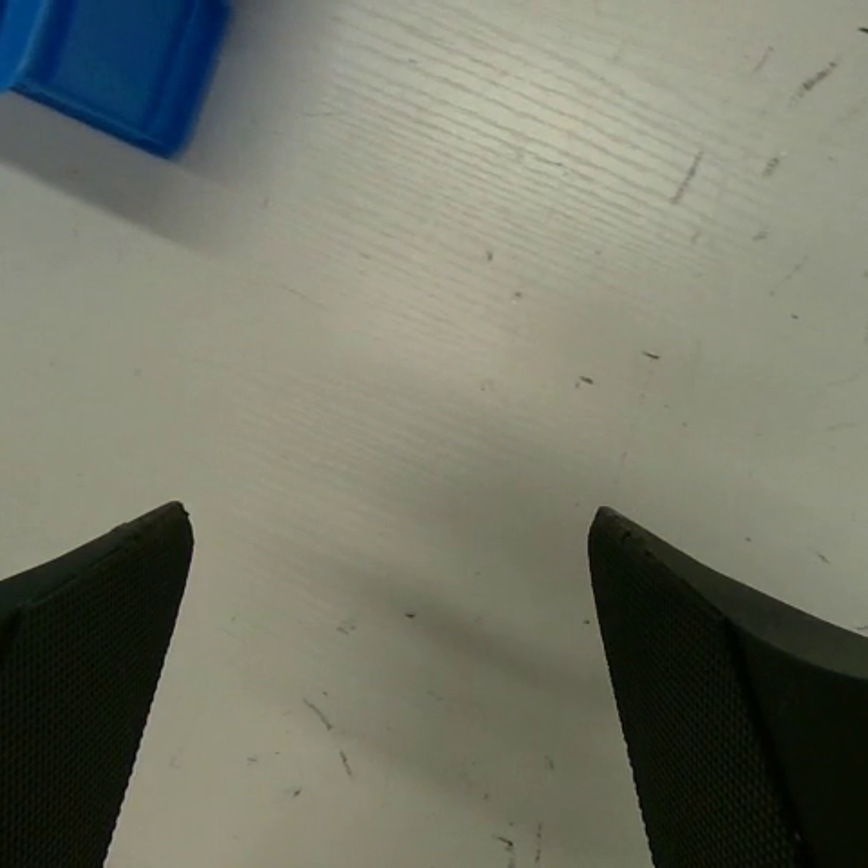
[INFO] the blue tray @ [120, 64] side relative to gripper (left/right): Left
[INFO] the blue tray depth from viewpoint: 201 mm
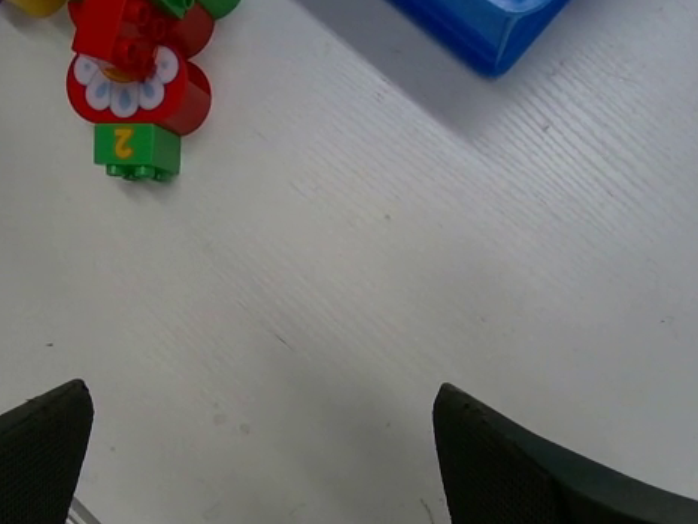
[INFO] the blue tray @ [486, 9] side relative to gripper (left/right): Right
[INFO] the blue tray depth from viewpoint: 208 mm
